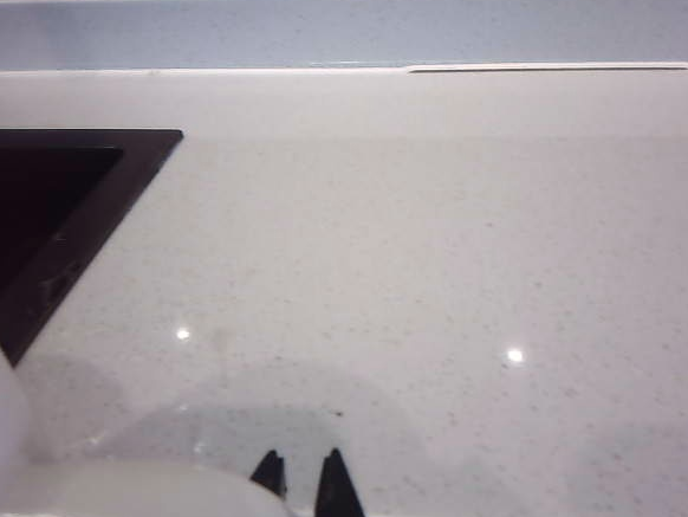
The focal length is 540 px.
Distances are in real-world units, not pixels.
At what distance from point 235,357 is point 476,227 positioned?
11.9 centimetres

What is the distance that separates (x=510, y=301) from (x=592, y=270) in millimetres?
39

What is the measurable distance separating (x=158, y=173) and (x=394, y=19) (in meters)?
0.198

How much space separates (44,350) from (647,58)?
1.316 ft

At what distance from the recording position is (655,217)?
235 mm

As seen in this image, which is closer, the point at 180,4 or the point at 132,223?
the point at 132,223

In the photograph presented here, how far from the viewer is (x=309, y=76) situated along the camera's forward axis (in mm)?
396

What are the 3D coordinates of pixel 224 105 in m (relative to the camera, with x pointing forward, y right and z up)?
(0.359, -0.079, 0.101)

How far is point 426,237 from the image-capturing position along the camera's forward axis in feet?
0.763

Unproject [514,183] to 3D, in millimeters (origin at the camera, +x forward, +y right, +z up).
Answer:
(263, 84, 37)

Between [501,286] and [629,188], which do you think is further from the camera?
[629,188]

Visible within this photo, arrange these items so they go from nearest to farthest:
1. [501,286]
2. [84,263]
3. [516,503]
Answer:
[516,503]
[501,286]
[84,263]

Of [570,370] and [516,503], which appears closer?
[516,503]

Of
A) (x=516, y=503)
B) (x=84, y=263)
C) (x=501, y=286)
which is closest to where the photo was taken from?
(x=516, y=503)

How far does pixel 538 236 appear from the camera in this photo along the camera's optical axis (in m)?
0.229

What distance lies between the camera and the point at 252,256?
0.229 m

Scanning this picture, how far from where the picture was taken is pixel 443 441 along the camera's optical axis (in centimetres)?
15.4

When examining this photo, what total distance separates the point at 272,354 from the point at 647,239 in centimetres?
16.1

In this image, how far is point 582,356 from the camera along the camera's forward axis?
0.576 ft

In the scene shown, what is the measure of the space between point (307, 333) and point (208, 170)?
13.7 cm

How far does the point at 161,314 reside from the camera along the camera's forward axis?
0.666 feet

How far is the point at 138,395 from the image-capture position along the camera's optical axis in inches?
6.83

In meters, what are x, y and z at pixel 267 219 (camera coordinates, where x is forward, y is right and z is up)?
(0.250, -0.035, 0.018)
